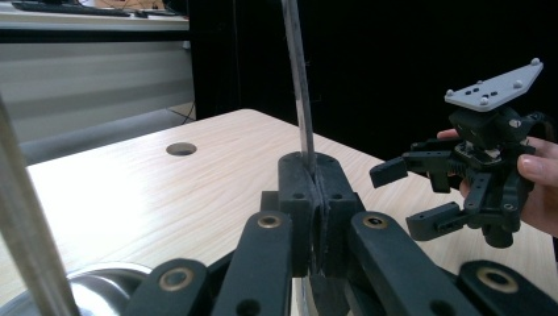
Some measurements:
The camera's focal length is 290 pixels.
(1) From where this photo was taken, how far away is pixel (461, 261)?
Solution: 0.331 meters
(2) From where this photo was taken, how far away is pixel (79, 107)?
Solution: 1.286 meters
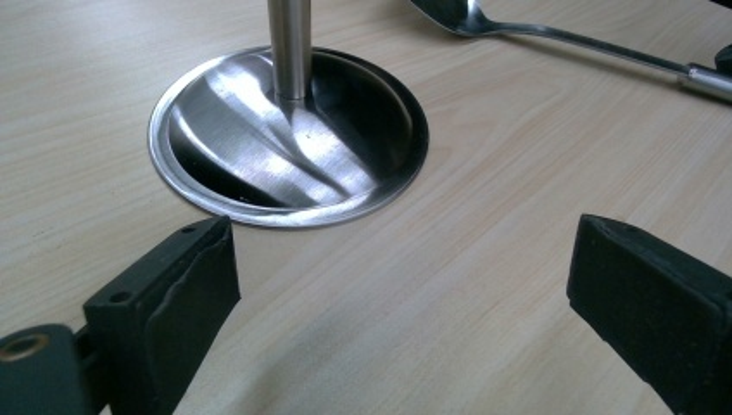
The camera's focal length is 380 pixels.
(3) From where this photo was taken, how far away is pixel (356, 191)?
Solution: 0.179 meters
(4) From where this photo was taken, how far away is pixel (83, 199)?
Solution: 0.163 meters
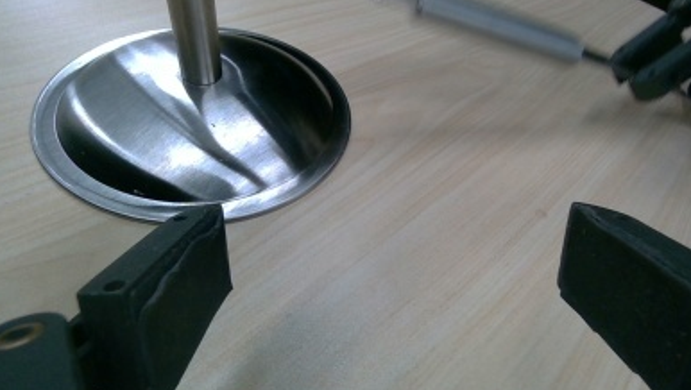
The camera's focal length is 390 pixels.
(5) From where this photo was taken, how far away is pixel (61, 217)?
Solution: 0.152 meters
(6) From where this photo was taken, how far away is pixel (15, 99)?
Solution: 0.185 meters
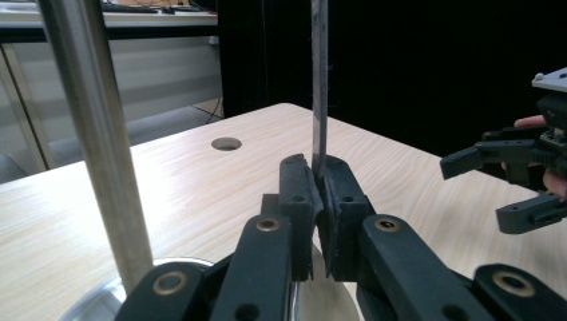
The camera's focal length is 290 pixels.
(7) From where this photo was taken, how far away is pixel (258, 82)?
Solution: 1.487 meters
(8) From where this photo was taken, how far away is pixel (27, 306)?
Solution: 0.222 meters
